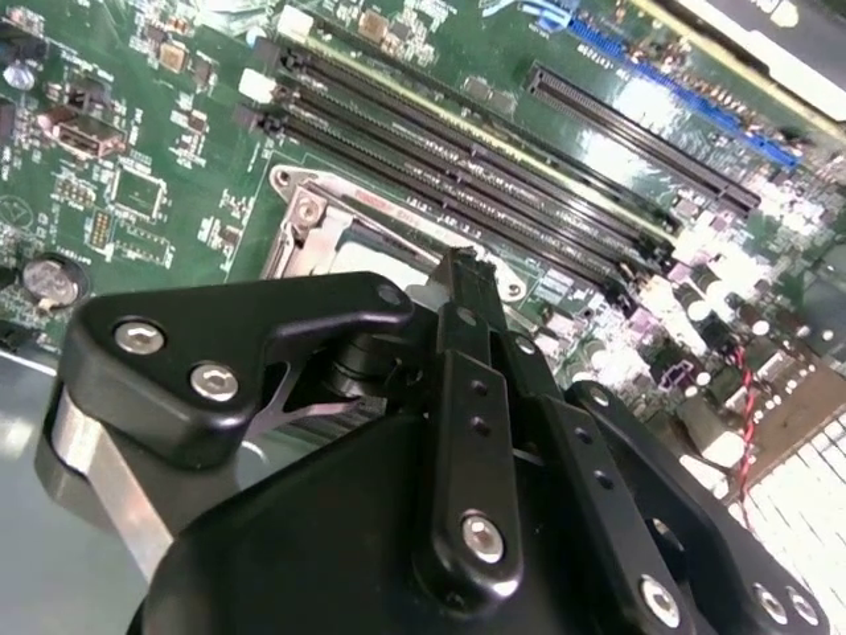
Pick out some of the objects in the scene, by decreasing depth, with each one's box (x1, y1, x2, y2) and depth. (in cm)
1. black expansion slot: [297, 87, 658, 274]; 19.0 cm
2. red wire: [734, 347, 756, 532]; 18.7 cm
3. black RAM slot: [279, 116, 620, 291]; 18.2 cm
4. black RAM slot: [303, 87, 672, 261]; 18.0 cm
5. green computer motherboard: [0, 0, 846, 415]; 17.5 cm
6. black expansion slot: [286, 16, 681, 234]; 17.3 cm
7. black RAM slot: [307, 58, 638, 237]; 16.1 cm
8. black expansion slot: [526, 62, 761, 218]; 15.6 cm
9. black RAM slot: [282, 17, 681, 234]; 15.1 cm

